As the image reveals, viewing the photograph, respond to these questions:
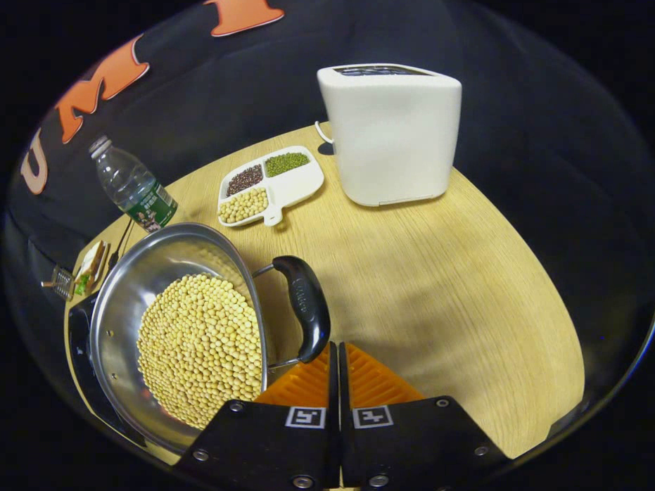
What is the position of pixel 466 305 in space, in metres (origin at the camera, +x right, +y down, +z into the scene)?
(0.114, 0.056, 0.153)

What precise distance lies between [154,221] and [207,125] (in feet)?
1.162

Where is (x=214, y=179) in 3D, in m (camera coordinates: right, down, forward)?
(-0.212, -0.140, 0.366)

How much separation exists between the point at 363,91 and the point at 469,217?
0.567 ft

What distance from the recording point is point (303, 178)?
0.268m

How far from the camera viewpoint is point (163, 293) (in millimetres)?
215

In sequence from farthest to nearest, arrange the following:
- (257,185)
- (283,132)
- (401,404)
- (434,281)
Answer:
(283,132), (257,185), (434,281), (401,404)

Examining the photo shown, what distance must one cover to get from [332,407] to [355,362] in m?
0.042

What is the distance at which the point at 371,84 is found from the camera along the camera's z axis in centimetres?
11.8

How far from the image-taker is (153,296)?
21.3cm

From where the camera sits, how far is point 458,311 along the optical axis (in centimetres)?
15.2

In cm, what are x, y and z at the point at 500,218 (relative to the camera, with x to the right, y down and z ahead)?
(19.0, -3.5, 19.1)

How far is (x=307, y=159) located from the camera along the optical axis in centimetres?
29.6

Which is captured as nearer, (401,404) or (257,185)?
(401,404)

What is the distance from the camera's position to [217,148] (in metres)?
0.460

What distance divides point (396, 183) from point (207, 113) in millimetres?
475

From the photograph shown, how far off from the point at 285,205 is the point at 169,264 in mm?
162

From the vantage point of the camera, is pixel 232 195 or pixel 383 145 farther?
pixel 232 195

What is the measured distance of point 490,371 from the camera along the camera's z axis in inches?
4.47

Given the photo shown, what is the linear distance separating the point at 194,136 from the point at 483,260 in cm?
61.2

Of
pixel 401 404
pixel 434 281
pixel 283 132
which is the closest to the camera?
pixel 401 404

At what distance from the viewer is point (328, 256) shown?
0.210 meters

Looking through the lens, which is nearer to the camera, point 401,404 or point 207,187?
point 401,404
